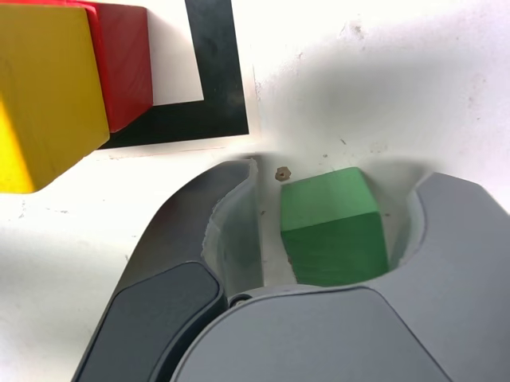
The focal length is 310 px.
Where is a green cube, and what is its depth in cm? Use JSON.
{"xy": [331, 224], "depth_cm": 12.2}
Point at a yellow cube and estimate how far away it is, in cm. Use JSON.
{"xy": [53, 123], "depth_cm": 8.0}
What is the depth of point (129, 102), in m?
0.12
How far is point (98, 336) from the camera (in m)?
0.06
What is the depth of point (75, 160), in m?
0.09
